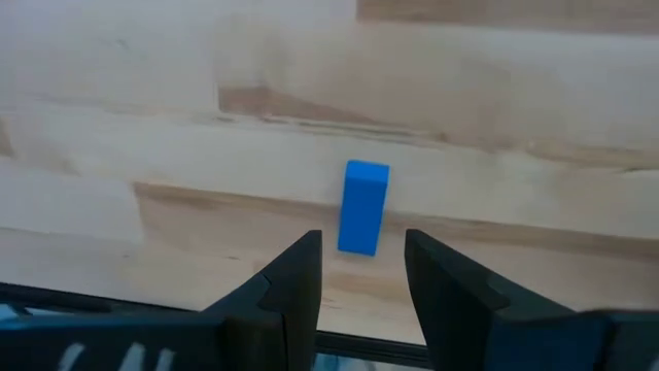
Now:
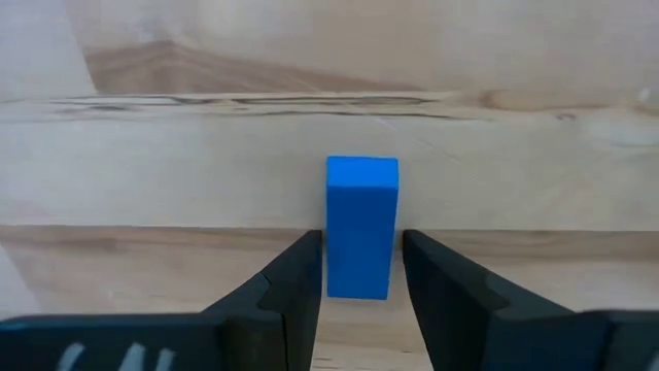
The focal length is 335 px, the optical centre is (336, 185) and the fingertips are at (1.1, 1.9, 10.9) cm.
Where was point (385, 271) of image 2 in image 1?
[375, 236]
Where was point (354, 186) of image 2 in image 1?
[362, 178]
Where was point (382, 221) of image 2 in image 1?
[376, 203]
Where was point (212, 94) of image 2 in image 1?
[285, 118]
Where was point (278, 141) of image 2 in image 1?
[319, 149]
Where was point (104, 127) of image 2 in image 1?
[219, 130]
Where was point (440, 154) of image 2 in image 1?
[415, 165]
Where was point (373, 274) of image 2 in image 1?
[367, 237]
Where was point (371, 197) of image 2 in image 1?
[371, 187]
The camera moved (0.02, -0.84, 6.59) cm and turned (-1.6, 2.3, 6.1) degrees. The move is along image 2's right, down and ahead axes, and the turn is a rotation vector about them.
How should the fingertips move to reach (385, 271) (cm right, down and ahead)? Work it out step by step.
Match in image 1: (375, 236)
Lens distortion: small
Corrected for the turn = (375, 236) rotated by (1.6, -2.3, -6.1) degrees = (366, 223)
Parallax in y = 223 - 271 = -48 px
Pixels from centre = 223 - 185 = 38 px
Depth = (focal length × move down - pixels from centre × move ahead) / parallax = (335 × (-0.84) - 38 × 6.59) / (-48) = (-281.4 - 250.42) / (-48) = -531.82 / (-48) = 11.1 cm
Right of the camera = (x - centre x) × depth / focal length = (385 - 336) × 11.1 / 335 = 1.6 cm
Down from the camera = (y - centre y) × depth / focal length = (271 - 185) × 11.1 / 335 = 2.8 cm
Offset = (right, down, depth) - fingertips = (1.6, 2.8, 11.1) - (1.1, 1.9, 10.9) = (0.5, 0.9, 0.2) cm
Between the fingers? maybe
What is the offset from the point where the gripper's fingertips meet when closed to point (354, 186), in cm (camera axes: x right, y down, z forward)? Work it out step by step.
Match in image 1: (362, 178)
Lens distortion: small
Corrected for the turn = (362, 178) rotated by (1.6, -2.3, -6.1) degrees = (347, 167)
Parallax in y = 167 - 186 = -19 px
Pixels from centre = 167 - 185 = -18 px
Depth = (focal length × move down - pixels from centre × move ahead) / parallax = (335 × (-0.84) - (-18) × 6.59) / (-19) = (-281.4 - (-118.62)) / (-19) = -162.78 / (-19) = 8.6 cm
Right of the camera = (x - centre x) × depth / focal length = (354 - 336) × 8.6 / 335 = 0.5 cm
Down from the camera = (y - centre y) × depth / focal length = (186 - 185) × 8.6 / 335 = 0.0 cm
Offset = (right, down, depth) - fingertips = (0.5, 0.0, 8.6) - (1.1, 1.9, 10.9) = (-0.6, -1.9, -2.3) cm
Between the fingers? no
